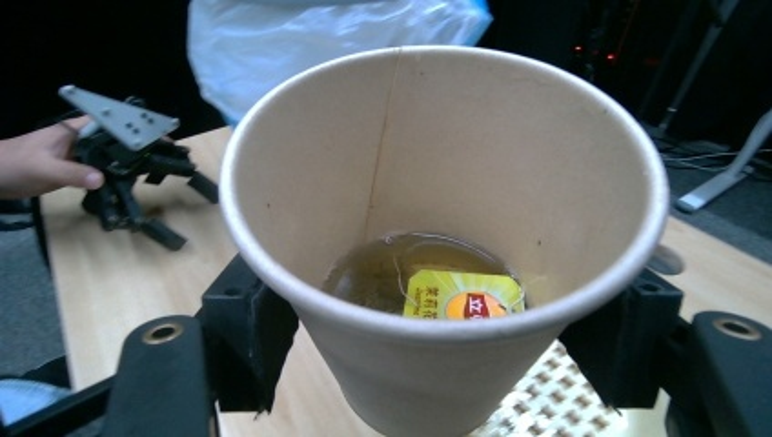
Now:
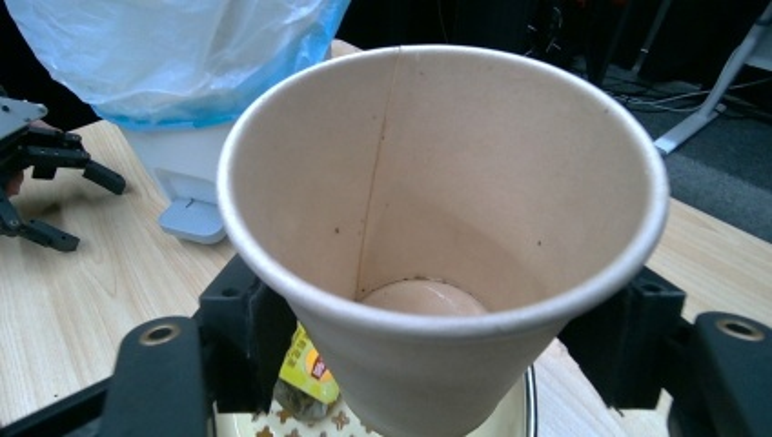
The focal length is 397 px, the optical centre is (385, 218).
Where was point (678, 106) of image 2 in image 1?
[705, 165]
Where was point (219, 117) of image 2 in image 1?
hidden
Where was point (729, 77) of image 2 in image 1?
[757, 141]
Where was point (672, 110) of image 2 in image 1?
[700, 168]
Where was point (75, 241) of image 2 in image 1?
[183, 241]
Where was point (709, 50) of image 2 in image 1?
[736, 114]
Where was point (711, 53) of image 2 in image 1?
[738, 117]
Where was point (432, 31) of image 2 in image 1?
hidden
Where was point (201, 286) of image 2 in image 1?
hidden
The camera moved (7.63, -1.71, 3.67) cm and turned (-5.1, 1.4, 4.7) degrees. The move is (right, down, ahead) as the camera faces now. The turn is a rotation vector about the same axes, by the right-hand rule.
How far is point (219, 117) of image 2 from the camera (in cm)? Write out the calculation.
Match in image 1: hidden, so can't triangulate
Depth ≈ 27.5 cm
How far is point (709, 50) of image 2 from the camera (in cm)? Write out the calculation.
Match in image 1: (736, 114)
Lens distortion: small
With the camera's turn undone = (736, 114) rotated by (5.1, -1.4, -4.7) degrees = (718, 49)
Parallax in x = 718 - 709 = 9 px, too small to triangulate
Depth ≈ 168.1 cm
